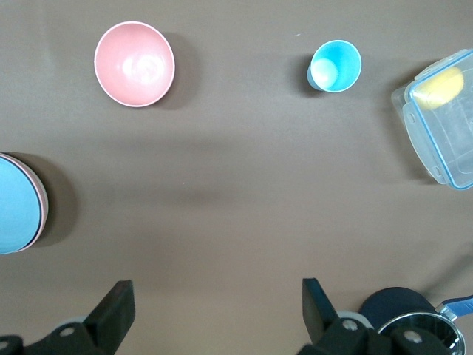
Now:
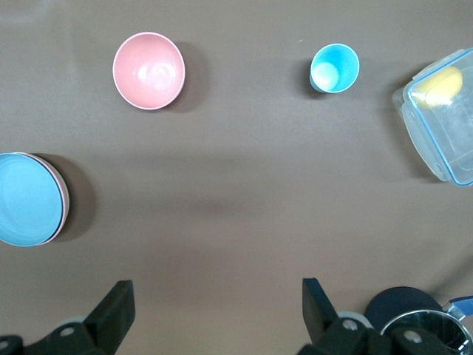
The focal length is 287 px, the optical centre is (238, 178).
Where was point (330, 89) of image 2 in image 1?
[329, 88]
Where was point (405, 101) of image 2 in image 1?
[406, 102]
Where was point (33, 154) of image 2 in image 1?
[5, 153]
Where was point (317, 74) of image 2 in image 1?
[315, 71]
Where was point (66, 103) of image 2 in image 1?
[42, 98]
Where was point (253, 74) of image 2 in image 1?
[248, 69]
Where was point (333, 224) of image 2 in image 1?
[329, 226]
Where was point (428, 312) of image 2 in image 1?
[422, 314]
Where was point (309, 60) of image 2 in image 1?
[307, 56]
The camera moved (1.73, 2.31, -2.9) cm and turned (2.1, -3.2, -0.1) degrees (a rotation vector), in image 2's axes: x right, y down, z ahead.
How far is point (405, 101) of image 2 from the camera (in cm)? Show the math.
In image 1: (406, 102)
Lens distortion: small
Without the rotation = (406, 102) rotated by (-2.1, 3.2, 0.1) degrees = (427, 111)
Disparity in x = 427 - 405 = 22 px
Pixels from centre = 427 - 238 = 189 px
Depth = (focal length * move right - pixels from centre * move ahead) / disparity = (287 * 1.73 - 189 * (-2.9)) / 22 = (496.51 - (-548.1)) / 22 = 1044.61 / 22 = 47.5 cm
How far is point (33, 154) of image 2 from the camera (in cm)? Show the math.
In image 1: (5, 153)
Lens distortion: small
Without the rotation = (5, 153) rotated by (-2.1, 3.2, 0.1) degrees = (31, 164)
Disparity in y = 164 - 154 = 10 px
Pixels from centre = 164 - 178 = -14 px
Depth = (focal length * move down - pixels from centre * move ahead) / disparity = (287 * 2.31 - (-14) * (-2.9)) / 10 = (662.97 - 40.6) / 10 = 622.37 / 10 = 62.2 cm
